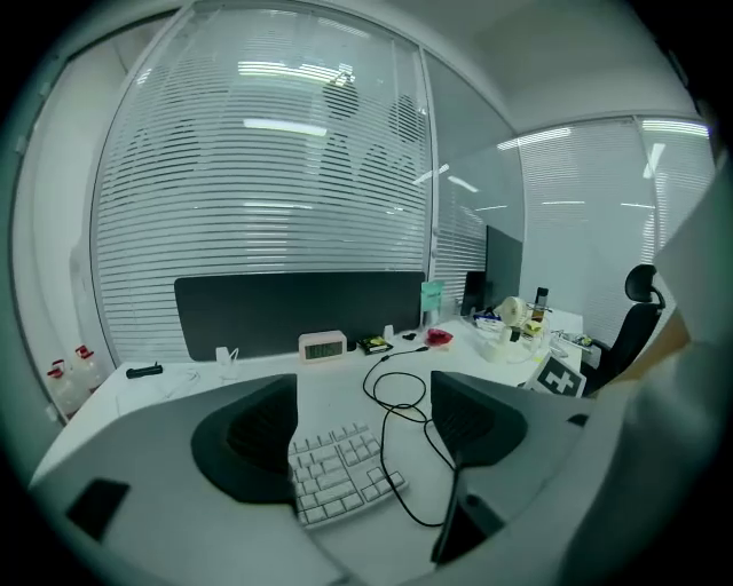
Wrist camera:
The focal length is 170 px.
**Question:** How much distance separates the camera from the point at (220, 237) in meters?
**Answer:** 0.390 m

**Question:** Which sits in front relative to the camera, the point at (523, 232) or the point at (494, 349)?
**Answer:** the point at (494, 349)

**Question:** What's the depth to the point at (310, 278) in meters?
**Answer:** 0.478 m

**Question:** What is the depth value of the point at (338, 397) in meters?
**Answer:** 0.364 m

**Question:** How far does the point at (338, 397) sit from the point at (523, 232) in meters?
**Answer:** 1.974 m

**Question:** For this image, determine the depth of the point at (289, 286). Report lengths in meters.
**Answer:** 0.455 m

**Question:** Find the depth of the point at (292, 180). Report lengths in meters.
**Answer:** 0.448 m

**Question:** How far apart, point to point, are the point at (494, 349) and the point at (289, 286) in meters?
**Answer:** 0.658 m

